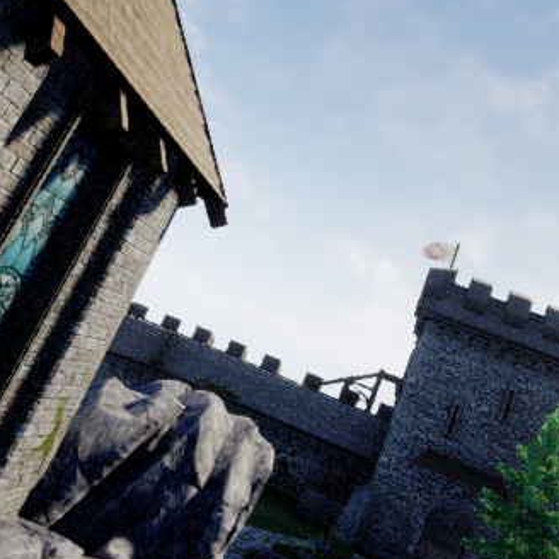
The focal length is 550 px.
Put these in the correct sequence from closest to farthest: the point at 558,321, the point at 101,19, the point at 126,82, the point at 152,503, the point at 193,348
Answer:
the point at 101,19 → the point at 126,82 → the point at 152,503 → the point at 558,321 → the point at 193,348

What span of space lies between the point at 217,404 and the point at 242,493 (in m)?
1.98

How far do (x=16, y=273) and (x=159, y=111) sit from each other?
9.08 ft

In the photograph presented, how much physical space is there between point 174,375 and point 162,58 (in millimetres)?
33691

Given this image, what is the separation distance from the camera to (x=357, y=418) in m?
37.2

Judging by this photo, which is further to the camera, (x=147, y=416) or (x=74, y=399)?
(x=147, y=416)

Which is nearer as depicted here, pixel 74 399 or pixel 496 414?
pixel 74 399

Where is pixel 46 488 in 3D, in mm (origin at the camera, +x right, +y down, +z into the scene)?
(-3544, 3204, 9518)

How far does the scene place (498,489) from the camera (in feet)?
103

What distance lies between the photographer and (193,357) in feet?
132

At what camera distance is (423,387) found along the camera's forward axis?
111 ft

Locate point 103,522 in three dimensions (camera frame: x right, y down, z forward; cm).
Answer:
(-289, 406, 1025)

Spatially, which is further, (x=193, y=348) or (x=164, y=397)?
(x=193, y=348)

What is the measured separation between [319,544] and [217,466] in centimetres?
1456

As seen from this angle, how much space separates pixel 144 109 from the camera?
283 inches

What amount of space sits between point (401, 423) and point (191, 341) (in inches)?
622

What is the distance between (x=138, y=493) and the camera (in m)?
10.6

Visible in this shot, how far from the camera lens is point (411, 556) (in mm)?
31912

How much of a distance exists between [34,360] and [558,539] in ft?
77.6

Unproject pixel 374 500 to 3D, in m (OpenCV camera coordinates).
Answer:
(5.80, 12.78, 32.96)

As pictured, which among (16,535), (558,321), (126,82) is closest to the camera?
(126,82)

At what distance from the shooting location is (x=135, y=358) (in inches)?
1565

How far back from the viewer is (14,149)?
6234mm
